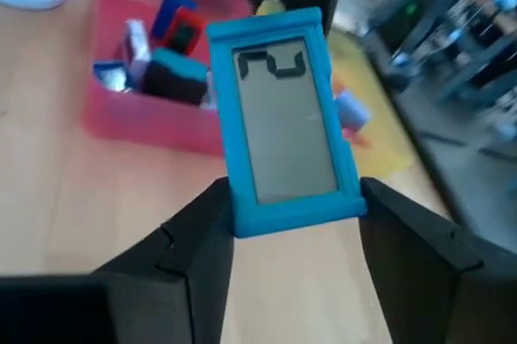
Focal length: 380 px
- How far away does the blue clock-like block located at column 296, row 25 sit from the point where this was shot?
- 11.3 cm
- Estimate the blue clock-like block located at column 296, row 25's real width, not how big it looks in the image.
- 3.1 cm
